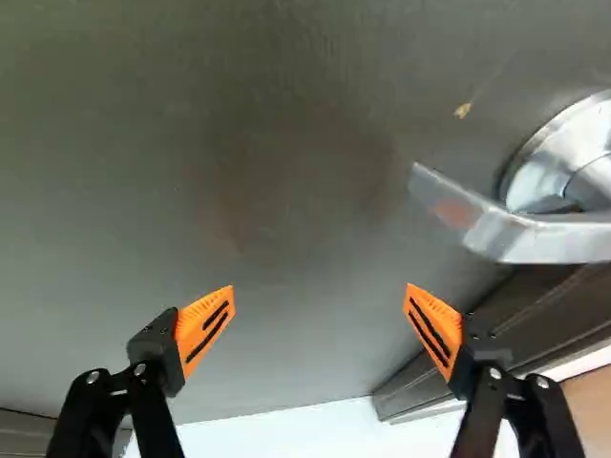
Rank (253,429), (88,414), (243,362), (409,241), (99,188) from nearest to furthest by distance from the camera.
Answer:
(88,414)
(99,188)
(409,241)
(243,362)
(253,429)

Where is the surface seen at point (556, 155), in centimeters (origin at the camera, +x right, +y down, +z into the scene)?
(14.2, -4.9, 12.9)

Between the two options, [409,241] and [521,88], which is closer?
[521,88]

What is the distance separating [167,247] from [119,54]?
0.367ft

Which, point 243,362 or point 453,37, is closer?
point 453,37

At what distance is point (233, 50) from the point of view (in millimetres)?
87

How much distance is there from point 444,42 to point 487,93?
0.04 m

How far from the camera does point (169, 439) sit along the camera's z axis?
3.11 inches

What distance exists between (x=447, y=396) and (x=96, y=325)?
0.54 m

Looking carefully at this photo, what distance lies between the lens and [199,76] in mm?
92

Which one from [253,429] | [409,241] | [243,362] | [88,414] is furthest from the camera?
[253,429]

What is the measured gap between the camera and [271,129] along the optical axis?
0.363 ft

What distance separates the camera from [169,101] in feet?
0.32

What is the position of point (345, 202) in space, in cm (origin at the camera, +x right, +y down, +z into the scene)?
(2.1, -2.3, 15.0)

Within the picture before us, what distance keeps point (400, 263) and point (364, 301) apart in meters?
0.07

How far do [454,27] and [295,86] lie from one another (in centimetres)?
6.9

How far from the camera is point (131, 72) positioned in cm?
8.8

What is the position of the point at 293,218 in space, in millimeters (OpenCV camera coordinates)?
(-13, -14, 155)

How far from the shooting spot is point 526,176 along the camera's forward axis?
0.460 feet

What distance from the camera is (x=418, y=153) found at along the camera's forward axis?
0.427ft

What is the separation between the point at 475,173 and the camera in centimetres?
14.5

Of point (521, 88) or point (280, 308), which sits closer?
point (521, 88)

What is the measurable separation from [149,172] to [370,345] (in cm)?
39.2
